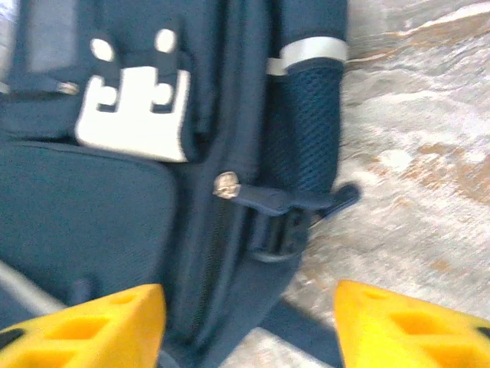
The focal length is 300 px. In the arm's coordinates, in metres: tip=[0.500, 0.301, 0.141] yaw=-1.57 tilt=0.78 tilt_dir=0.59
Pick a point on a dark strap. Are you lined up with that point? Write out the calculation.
Dark strap: at (285, 321)
Where the gripper would land if it went straight down: (334, 265)
Gap right in the picture ≈ -0.035 m
Gap up in the picture ≈ -0.039 m
Picture right, in the arm's axes = (cos(yaw), sin(yaw)) = (cos(-1.57), sin(-1.57)) = (0.001, -1.000)
Picture up, in the arm's axes = (-sin(yaw), cos(yaw)) = (1.000, 0.001)
Move = gap right × picture right + gap up × picture up = -0.035 × (0.001, -1.000) + (-0.039) × (1.000, 0.001) = (-0.039, 0.035) m
Goal = tip + move = (0.500, 0.301) + (-0.039, 0.035) = (0.461, 0.336) m
Length of the move = √((-0.039)² + 0.035²) = 0.052 m
Lined up (within 0.02 m)? 0.052 ≥ 0.02, so no
